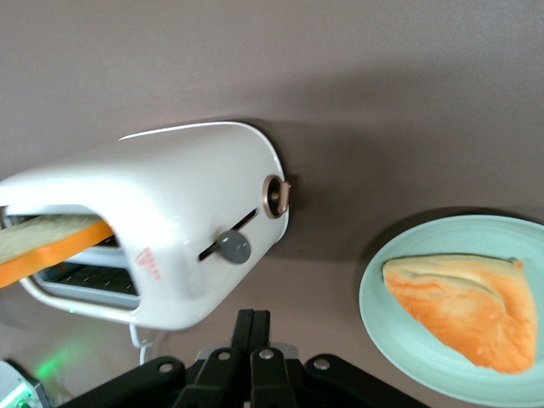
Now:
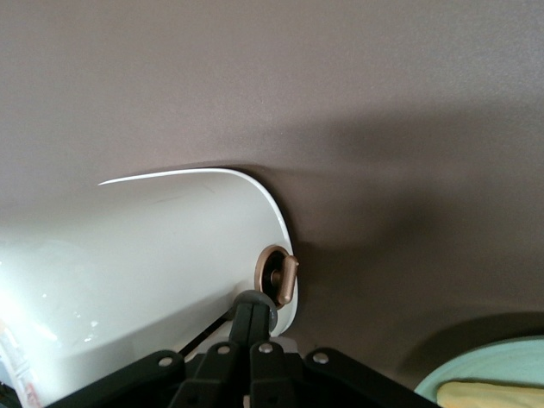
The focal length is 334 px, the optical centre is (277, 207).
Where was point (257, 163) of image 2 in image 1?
[255, 117]
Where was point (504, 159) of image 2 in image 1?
[422, 110]
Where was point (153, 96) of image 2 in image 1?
[166, 63]
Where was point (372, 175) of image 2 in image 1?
[339, 123]
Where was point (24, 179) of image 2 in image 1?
[35, 138]
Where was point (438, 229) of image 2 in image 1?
[383, 158]
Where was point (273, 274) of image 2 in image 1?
[273, 195]
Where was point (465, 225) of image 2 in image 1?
[399, 155]
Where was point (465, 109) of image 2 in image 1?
[398, 77]
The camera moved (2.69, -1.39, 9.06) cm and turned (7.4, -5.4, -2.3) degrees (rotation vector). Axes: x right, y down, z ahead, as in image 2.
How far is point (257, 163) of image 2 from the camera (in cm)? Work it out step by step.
In image 1: (255, 117)
Lens distortion: small
With the camera's turn undone = (255, 117) rotated by (-7.4, 5.4, 2.3) degrees = (289, 162)
Parallax in x = 289 - 257 = 32 px
Pixels from centre = 289 - 277 = 12 px
Depth = (focal length · move right - pixels from centre · move ahead) / parallax = (334 · 2.69 - 12 · 9.06) / 32 = (898.46 - 108.72) / 32 = 789.74 / 32 = 24.7 cm
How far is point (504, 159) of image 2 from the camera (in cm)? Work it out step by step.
In image 1: (422, 110)
Lens distortion: small
With the camera's turn undone = (422, 110) rotated by (-7.4, 5.4, 2.3) degrees = (459, 159)
Parallax in x = 459 - 504 = -45 px
Pixels from centre = 459 - 277 = 182 px
Depth = (focal length · move right - pixels from centre · move ahead) / parallax = (334 · 2.69 - 182 · 9.06) / (-45) = (898.46 - 1648.92) / (-45) = -750.46 / (-45) = 16.7 cm
